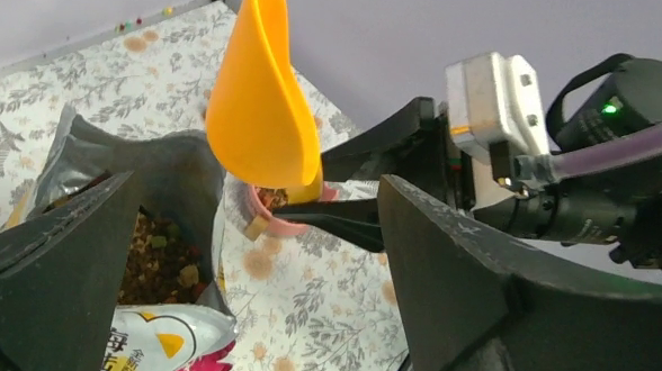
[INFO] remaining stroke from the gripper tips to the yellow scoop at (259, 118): 1.2 inches
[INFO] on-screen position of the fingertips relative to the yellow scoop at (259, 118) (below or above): below
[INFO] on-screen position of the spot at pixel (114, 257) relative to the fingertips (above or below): below
